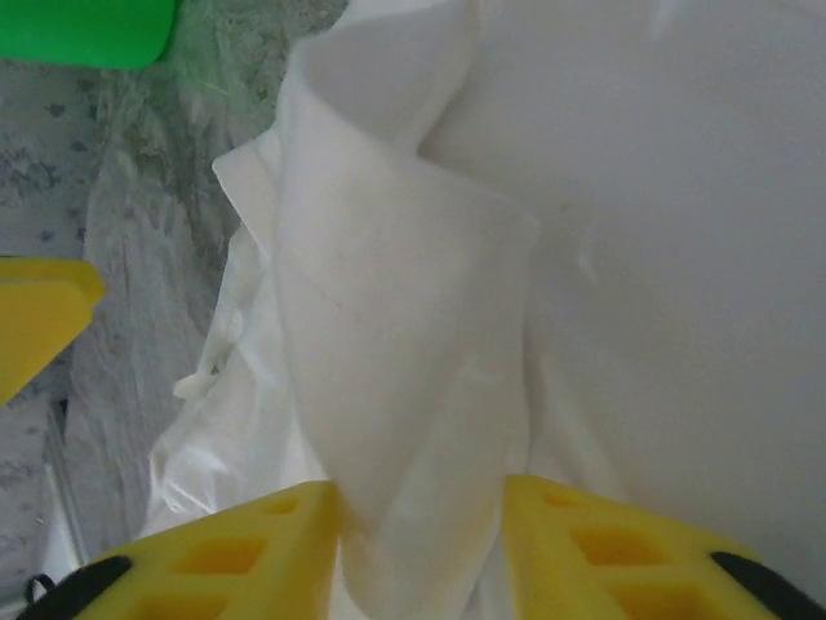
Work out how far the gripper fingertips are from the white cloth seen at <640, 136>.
I'd put it at 3.1 in.

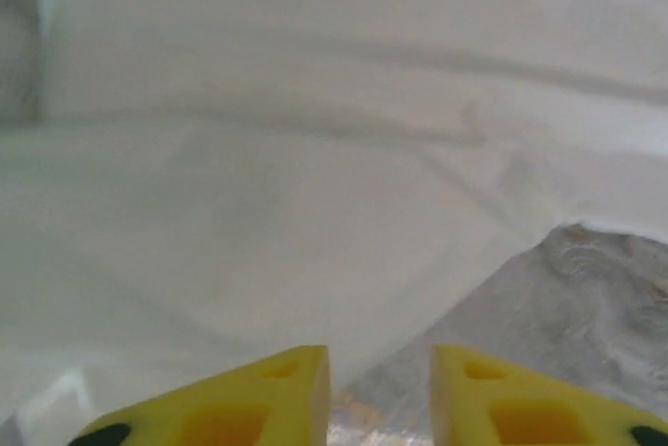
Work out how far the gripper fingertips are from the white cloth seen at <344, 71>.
I'd put it at 4.3 in.

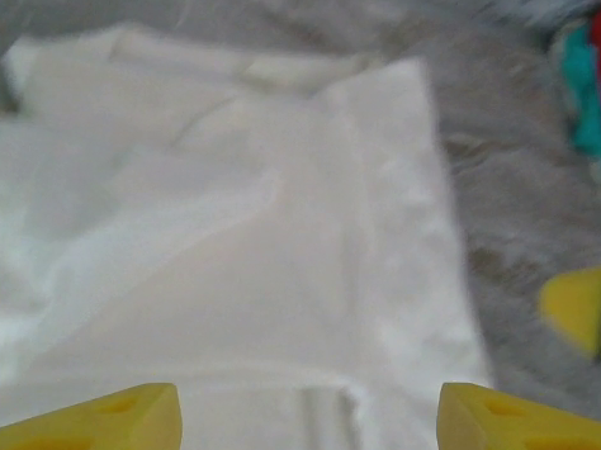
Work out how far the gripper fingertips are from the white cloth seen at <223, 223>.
I'd put it at 6.9 in.

